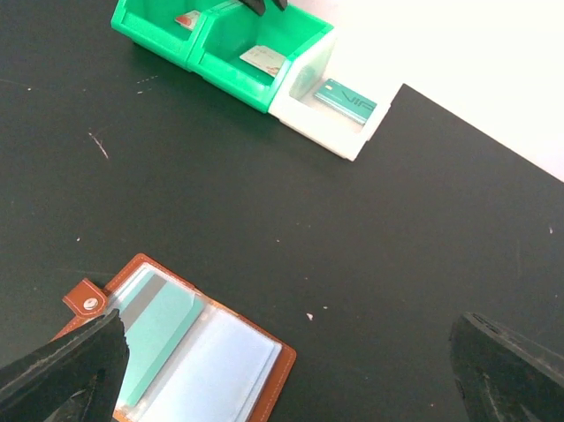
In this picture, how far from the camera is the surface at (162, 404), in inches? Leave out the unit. 9.1
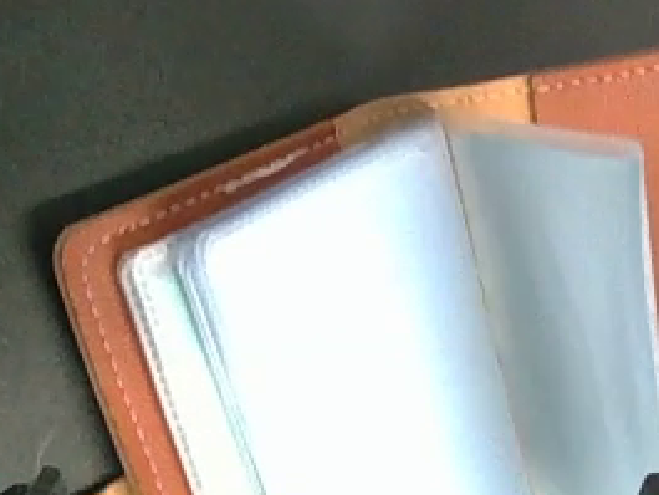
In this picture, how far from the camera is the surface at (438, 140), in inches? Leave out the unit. 6.6
